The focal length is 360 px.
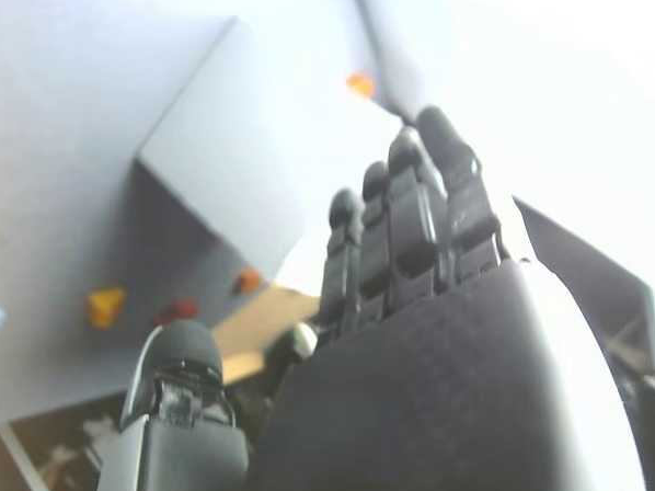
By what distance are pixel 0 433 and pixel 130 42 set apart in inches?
27.95

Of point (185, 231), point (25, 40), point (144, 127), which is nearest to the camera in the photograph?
point (25, 40)

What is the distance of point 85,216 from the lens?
1.058 ft

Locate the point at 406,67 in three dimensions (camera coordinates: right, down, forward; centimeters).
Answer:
(9.9, -22.1, 45.1)

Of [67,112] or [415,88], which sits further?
[415,88]

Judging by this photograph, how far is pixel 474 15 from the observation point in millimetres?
341

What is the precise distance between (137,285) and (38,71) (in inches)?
9.89

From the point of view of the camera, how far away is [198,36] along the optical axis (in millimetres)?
293

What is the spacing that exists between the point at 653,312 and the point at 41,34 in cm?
68.2

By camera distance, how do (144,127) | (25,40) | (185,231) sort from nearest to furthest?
(25,40)
(144,127)
(185,231)

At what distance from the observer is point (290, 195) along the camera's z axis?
25.8 cm

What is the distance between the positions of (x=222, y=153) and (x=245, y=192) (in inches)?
1.52

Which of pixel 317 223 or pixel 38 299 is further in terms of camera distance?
pixel 38 299

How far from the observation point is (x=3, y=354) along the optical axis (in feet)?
1.154

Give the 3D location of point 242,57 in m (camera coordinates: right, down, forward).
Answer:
(-0.066, -0.148, 0.295)

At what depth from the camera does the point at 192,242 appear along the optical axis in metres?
0.449

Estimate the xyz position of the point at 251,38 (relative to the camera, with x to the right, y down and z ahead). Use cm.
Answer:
(-6.0, -16.3, 29.6)

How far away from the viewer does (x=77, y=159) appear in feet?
0.938

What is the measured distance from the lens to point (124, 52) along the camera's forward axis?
10.30 inches

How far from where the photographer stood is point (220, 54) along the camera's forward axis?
0.303m

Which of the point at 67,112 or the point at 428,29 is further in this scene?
the point at 428,29

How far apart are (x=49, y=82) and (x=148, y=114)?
0.230ft

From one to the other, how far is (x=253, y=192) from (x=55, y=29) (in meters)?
0.147
